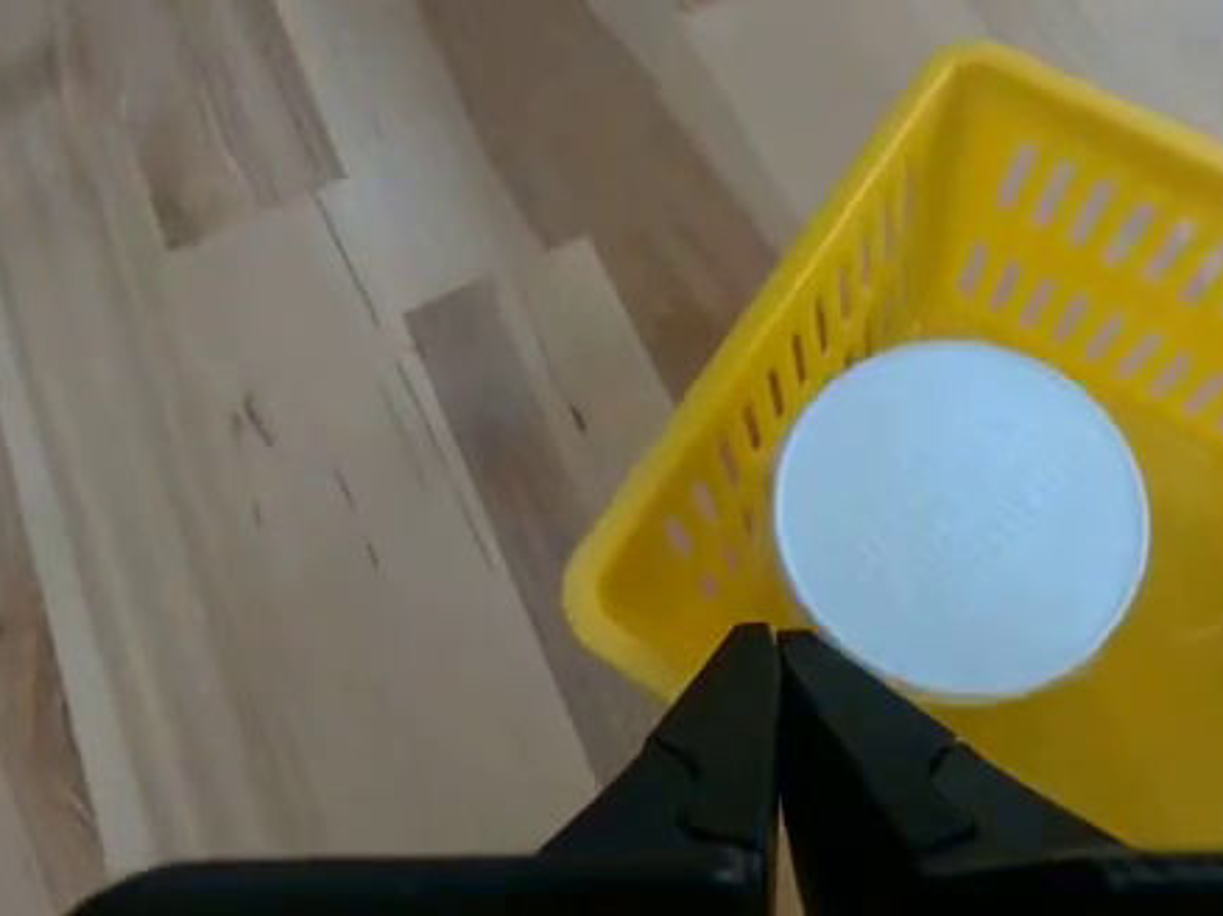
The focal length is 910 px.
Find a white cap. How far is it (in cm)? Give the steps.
Location: (959, 520)
Opposite edges: (805, 415), (1119, 624)
Size in the image = √((1119 − 805)² + (624 − 415)²) = 377 px
Real size ≈ 4.5 cm
Distance from the camera = focal length × real size / size in the image = 910 × 4.5 / 377 = 10.9 cm
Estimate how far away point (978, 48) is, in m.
0.140
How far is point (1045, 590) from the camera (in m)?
0.107
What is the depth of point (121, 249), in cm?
20.4
